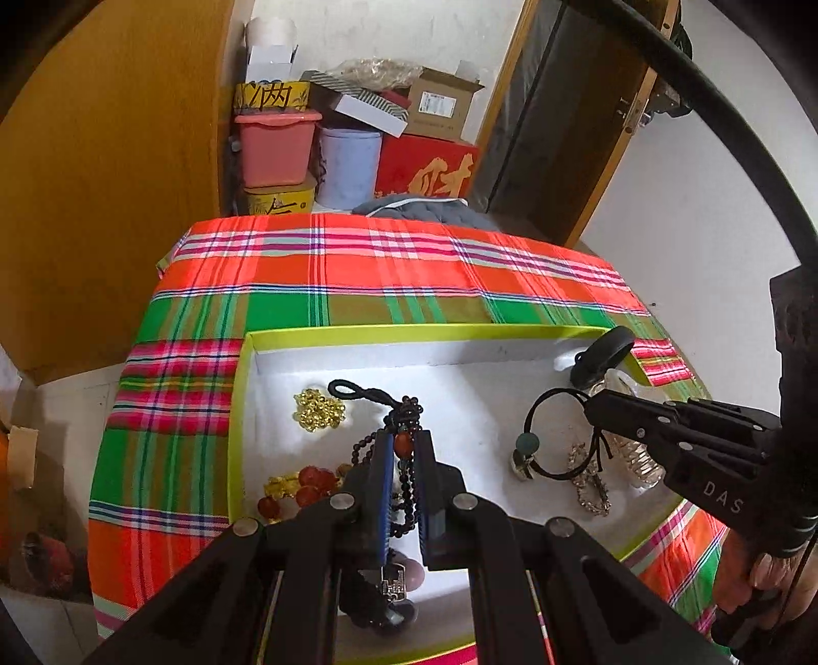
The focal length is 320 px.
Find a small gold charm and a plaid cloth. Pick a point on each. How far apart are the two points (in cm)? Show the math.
Small gold charm: pixel (316, 412), depth: about 15.6 cm
Plaid cloth: pixel (236, 275), depth: about 21.2 cm
Offset across the image: about 12.4 cm
Depth offset = 21.2 - 15.6 = 5.6 cm
Straight-line distance = sqrt(offset across the image^2 + depth offset^2) = sqrt(12.4^2 + 5.6^2) = 13.6 cm
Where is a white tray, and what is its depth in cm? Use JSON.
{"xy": [475, 379], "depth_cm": 19.7}
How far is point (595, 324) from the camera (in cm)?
28.9
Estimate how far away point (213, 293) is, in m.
0.196
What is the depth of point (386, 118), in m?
0.687
